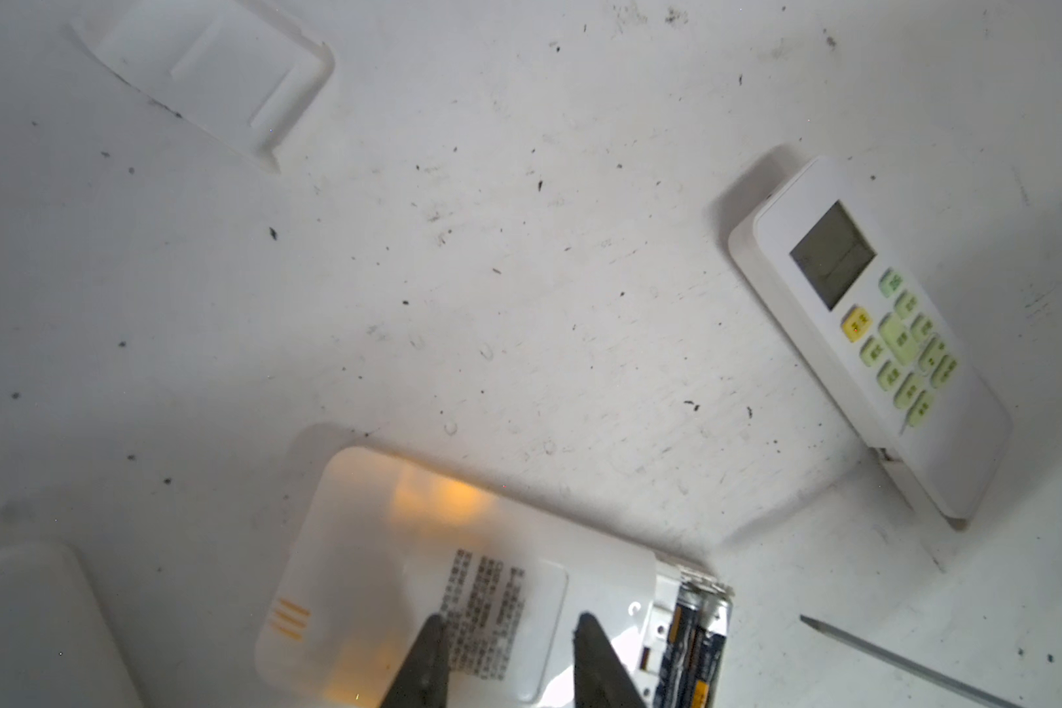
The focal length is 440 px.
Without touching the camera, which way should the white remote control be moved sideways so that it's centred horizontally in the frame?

left

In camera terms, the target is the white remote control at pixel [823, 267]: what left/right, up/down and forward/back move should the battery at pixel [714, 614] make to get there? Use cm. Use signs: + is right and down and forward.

(+5.1, -10.4, +2.6)

